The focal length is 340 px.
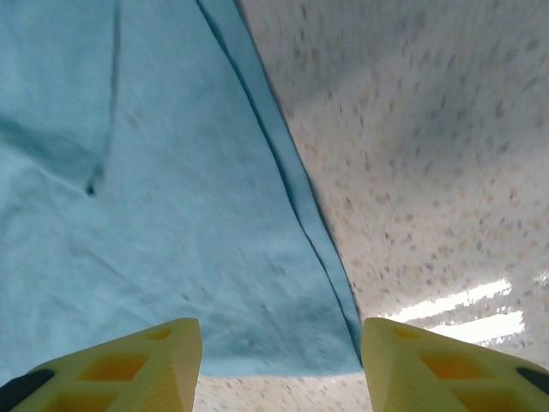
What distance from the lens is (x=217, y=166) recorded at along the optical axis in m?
0.168

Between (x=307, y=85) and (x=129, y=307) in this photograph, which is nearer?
(x=307, y=85)

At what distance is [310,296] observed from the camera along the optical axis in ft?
0.546

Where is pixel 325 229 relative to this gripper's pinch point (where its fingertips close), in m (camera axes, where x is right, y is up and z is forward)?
(0.021, 0.025, 0.062)

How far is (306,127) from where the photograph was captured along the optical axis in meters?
0.146

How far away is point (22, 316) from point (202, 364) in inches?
6.87

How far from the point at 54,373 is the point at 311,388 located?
0.148m

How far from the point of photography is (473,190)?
128 millimetres

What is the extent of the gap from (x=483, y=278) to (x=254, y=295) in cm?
10.7

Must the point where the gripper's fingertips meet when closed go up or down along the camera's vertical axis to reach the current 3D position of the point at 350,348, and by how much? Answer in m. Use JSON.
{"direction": "down", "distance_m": 0.034}

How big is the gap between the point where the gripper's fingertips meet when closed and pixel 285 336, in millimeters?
91

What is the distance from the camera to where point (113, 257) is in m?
0.212

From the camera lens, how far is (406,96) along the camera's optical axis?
12.8 centimetres

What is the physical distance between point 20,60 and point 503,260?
0.907 feet

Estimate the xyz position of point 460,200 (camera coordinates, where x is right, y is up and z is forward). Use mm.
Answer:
(72, 4, 130)

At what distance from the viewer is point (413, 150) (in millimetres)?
132

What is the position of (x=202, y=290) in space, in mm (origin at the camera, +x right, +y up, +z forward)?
(-42, -46, 192)

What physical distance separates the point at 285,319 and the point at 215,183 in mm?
79

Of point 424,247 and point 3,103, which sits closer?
point 424,247

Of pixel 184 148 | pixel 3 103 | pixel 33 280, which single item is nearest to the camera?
pixel 184 148

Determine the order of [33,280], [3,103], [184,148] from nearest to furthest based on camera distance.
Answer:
[184,148] → [3,103] → [33,280]

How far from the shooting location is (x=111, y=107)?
18.4 centimetres

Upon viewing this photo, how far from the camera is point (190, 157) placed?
0.173 metres

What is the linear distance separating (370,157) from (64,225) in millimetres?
201

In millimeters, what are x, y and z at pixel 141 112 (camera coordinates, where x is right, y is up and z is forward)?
(-72, 51, 177)

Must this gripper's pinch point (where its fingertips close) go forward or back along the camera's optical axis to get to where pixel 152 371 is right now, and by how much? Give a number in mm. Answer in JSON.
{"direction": "back", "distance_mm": 30}

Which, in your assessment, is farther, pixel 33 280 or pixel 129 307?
pixel 33 280
